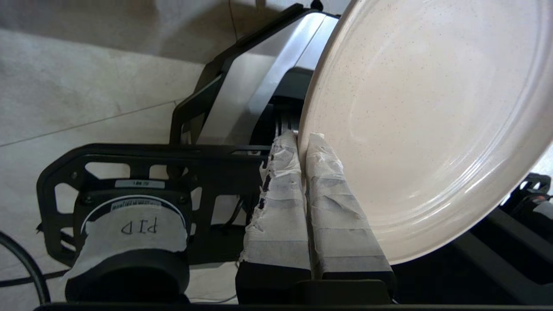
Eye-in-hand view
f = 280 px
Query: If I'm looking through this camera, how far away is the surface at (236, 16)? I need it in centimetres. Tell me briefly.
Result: Around 62.7 centimeters.
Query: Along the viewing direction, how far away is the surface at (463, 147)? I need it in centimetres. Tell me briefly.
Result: 20.5 centimeters, roughly.
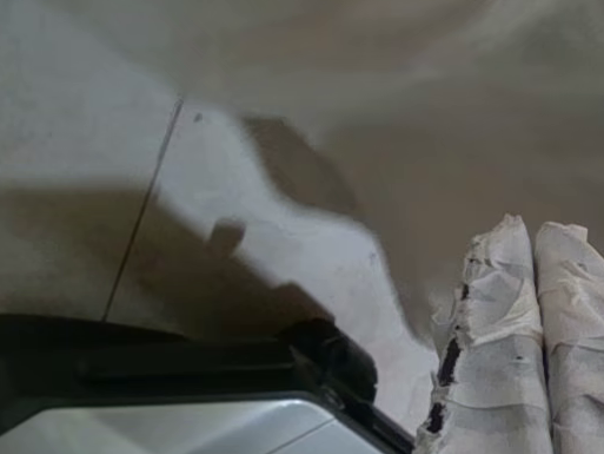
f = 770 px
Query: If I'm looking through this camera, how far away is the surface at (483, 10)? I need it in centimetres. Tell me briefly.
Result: Around 18.7 centimeters.
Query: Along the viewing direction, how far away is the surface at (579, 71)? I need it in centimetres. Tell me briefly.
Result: 19.0 centimeters, roughly.
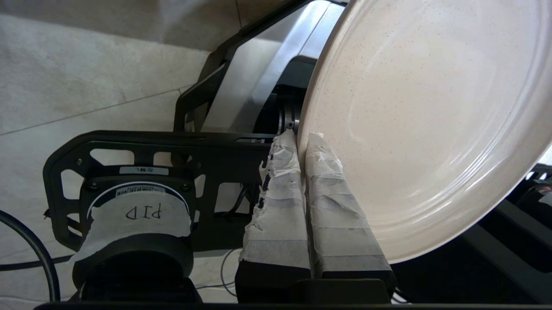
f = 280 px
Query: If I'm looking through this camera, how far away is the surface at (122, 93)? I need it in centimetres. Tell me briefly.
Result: Around 63.6 centimeters.
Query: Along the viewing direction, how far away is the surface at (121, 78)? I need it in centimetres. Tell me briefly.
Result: 62.0 centimeters, roughly.
